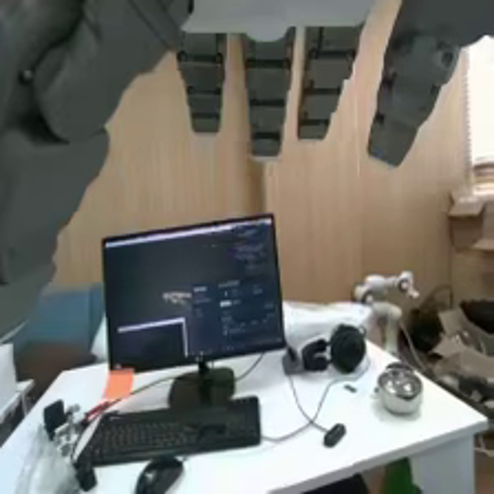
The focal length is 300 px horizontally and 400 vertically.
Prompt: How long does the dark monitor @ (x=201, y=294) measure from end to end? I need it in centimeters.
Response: 52.9 cm.

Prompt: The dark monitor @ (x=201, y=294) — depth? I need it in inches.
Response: 37.1 in.

